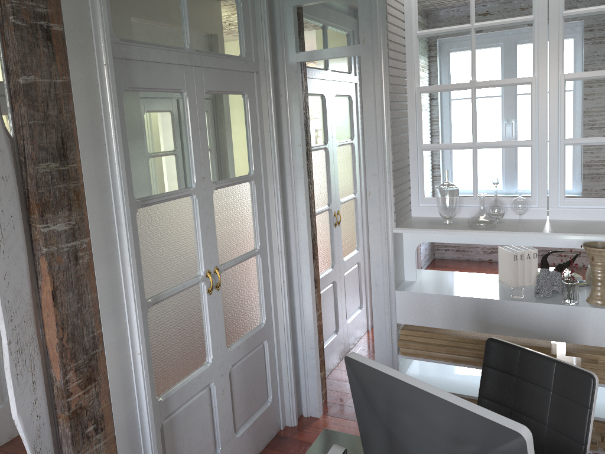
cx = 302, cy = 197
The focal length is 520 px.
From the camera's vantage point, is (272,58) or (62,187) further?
(272,58)

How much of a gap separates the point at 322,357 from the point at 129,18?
2.33 metres

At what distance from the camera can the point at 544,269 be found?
268 centimetres

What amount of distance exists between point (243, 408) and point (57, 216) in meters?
1.59

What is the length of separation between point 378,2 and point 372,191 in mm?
974

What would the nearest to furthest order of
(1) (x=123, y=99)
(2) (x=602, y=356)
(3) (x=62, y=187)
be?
(3) (x=62, y=187) < (1) (x=123, y=99) < (2) (x=602, y=356)

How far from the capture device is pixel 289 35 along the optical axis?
2.91 metres

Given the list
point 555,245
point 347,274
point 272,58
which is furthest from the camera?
point 347,274

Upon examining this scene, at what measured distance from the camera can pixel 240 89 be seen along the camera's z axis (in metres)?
2.71

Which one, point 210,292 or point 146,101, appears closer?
point 146,101

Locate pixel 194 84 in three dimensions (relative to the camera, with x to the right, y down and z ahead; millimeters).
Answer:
(-492, -512, 2373)

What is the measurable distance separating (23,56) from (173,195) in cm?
84

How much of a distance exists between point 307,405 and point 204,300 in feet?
3.96

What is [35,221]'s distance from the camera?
1.64 metres

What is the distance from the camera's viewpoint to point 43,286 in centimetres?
168

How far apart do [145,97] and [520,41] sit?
1.92 meters

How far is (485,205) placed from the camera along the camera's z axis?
9.59ft

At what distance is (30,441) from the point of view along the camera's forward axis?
1651 mm

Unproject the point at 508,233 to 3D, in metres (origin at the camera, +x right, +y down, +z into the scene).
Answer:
(1.01, 0.18, 2.56)

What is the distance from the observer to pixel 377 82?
106 inches

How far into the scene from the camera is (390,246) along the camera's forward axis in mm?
2835

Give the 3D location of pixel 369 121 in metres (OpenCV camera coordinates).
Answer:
(0.36, -0.40, 2.78)
